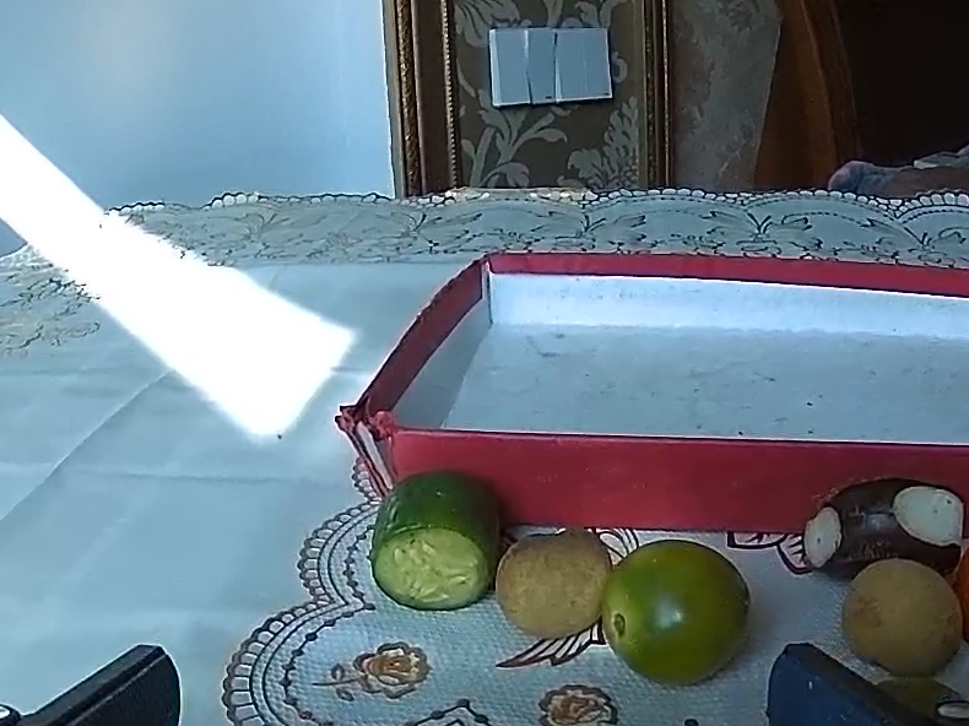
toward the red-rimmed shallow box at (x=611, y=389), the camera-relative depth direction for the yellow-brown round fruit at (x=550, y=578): farther
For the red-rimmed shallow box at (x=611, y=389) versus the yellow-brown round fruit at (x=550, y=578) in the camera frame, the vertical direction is up.
